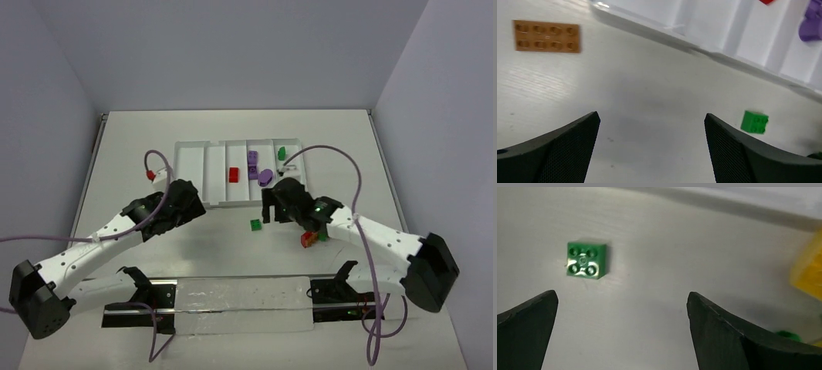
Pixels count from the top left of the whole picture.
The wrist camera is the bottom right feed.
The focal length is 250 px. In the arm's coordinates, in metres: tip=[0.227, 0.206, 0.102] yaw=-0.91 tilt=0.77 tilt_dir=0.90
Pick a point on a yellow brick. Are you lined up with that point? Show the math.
Yellow brick: at (809, 266)
Spot straight below the gripper: (647, 274)
Gap right in the picture ≈ 0.128 m
Gap up in the picture ≈ 0.013 m
Picture right, in the arm's axes = (cos(yaw), sin(yaw)) = (cos(-0.91), sin(-0.91)) = (0.614, -0.790)
Picture up, in the arm's axes = (-sin(yaw), cos(yaw)) = (0.790, 0.614)
Move = gap right × picture right + gap up × picture up = 0.128 × (0.614, -0.790) + 0.013 × (0.790, 0.614) = (0.089, -0.093) m
Goal = tip + move = (0.227, 0.206) + (0.089, -0.093) = (0.316, 0.113) m
Distance to move = √(0.089² + (-0.093)²) = 0.129 m
Lined up (within 0.02 m)? 0.129 ≥ 0.02, so no
